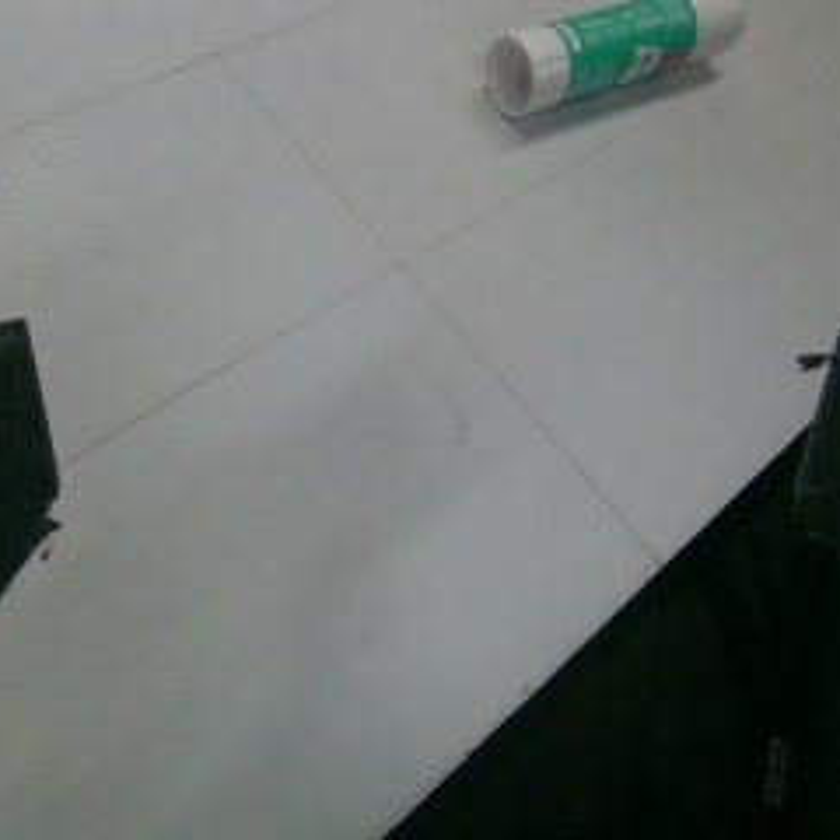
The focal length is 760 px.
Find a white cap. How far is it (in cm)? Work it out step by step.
Pixel: (526, 54)
Opposite edges: (487, 84), (567, 58)
Span in pixels = sqrt((567 - 487)^2 + (84 - 58)^2) = 84 px
Real span: about 2.6 cm
Depth = focal length * real span / span in pixels = 760 * 2.6 / 84 = 23.5 cm
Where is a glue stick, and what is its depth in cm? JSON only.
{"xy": [617, 43], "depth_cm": 24.1}
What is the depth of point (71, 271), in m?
0.197
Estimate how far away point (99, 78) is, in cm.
22.4
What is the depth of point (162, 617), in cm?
16.6
